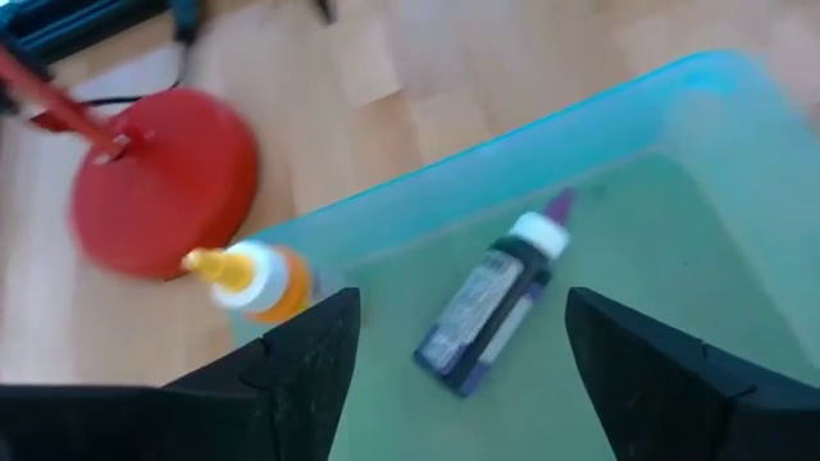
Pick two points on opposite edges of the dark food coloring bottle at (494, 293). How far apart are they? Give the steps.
Actual size ≈ 3.4 cm
Edge pixels: (469, 276), (526, 315)
Apparent size = sqrt((526 - 469)^2 + (315 - 276)^2) = 69 px
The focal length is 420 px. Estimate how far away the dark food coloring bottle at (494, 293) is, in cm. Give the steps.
Depth = focal length * actual size / apparent size = 420 * 3.4 / 69 = 20.7 cm
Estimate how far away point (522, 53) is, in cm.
26.9
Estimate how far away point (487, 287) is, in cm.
20.5
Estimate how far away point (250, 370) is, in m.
0.063
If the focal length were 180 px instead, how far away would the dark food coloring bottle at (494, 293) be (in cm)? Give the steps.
Depth = focal length * actual size / apparent size = 180 * 3.4 / 69 = 8.9 cm
